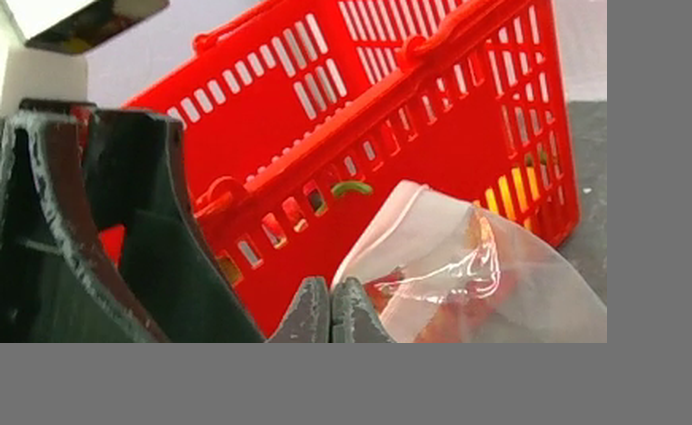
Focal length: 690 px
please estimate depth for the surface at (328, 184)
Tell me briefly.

Somewhere near 15.5 inches.

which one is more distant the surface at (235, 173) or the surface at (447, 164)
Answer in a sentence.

The surface at (235, 173) is the farther one.

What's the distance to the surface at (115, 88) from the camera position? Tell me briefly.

Approximately 35.1 inches.

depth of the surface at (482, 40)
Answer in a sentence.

It's 16.9 inches away.

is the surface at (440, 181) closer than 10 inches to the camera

no

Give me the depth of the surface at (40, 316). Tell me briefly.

Close to 8.2 inches.

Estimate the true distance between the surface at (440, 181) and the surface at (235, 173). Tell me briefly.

Roughly 10.9 inches in a straight line.

